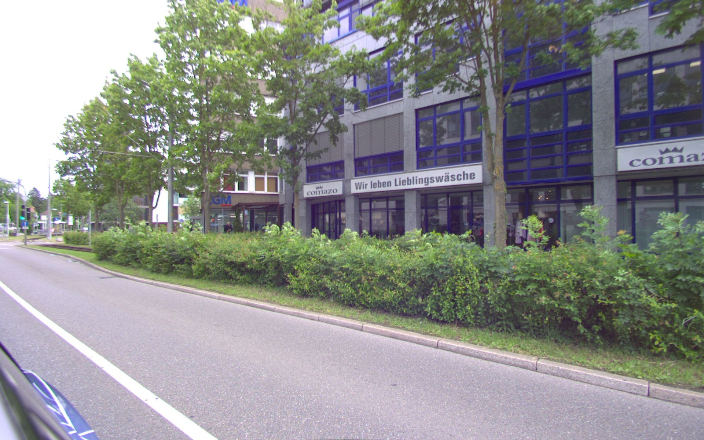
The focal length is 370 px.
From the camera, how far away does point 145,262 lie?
12.5 metres

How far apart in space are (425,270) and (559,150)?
1118cm

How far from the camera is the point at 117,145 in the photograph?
30.4 meters

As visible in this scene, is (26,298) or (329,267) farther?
(26,298)

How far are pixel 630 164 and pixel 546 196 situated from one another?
26.3 ft

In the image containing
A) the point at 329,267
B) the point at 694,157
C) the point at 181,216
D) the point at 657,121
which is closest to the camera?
the point at 329,267

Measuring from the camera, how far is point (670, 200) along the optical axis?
1322 cm

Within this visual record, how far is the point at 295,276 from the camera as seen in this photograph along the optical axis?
7954mm

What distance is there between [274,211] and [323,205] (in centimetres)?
821

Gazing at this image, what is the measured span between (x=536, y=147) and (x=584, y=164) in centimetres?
175

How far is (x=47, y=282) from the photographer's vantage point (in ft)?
37.4

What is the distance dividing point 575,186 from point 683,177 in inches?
133

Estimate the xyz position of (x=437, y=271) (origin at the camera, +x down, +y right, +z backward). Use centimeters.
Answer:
(75, 132, -533)

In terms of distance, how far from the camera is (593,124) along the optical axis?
12.9 m

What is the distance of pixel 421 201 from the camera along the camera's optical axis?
17.3m

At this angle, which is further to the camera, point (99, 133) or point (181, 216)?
point (181, 216)

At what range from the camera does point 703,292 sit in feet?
12.2

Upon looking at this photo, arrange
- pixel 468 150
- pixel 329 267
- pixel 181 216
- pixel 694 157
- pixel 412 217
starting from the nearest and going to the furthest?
pixel 329 267 < pixel 694 157 < pixel 468 150 < pixel 412 217 < pixel 181 216

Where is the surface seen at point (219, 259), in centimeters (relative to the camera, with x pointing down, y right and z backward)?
(99, -318, -913)

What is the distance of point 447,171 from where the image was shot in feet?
51.3

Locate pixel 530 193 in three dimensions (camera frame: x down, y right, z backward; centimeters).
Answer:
(-109, 822, -1632)

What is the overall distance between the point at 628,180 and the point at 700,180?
2.01 meters

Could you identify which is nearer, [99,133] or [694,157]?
[694,157]
